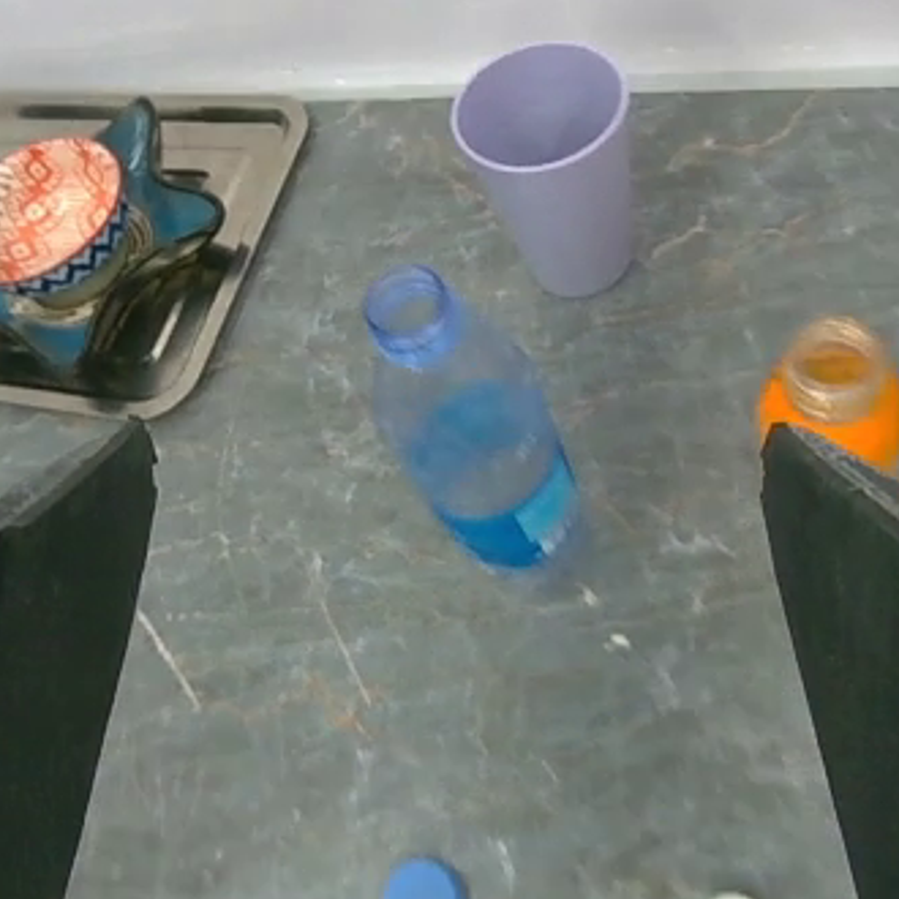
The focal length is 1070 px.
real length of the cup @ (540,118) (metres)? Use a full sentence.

The longest side of the cup @ (540,118) is approximately 0.13 m.

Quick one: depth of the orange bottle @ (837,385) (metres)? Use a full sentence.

Looking through the camera, the orange bottle @ (837,385) is about 0.43 m away.

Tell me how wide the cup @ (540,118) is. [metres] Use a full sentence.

Side to side, the width of the cup @ (540,118) is about 0.08 m.

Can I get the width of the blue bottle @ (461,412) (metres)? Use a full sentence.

The breadth of the blue bottle @ (461,412) is about 0.06 m.

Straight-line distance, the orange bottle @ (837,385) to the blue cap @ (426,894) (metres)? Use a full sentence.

From the orange bottle @ (837,385) to the blue cap @ (426,894) it is 0.27 m.

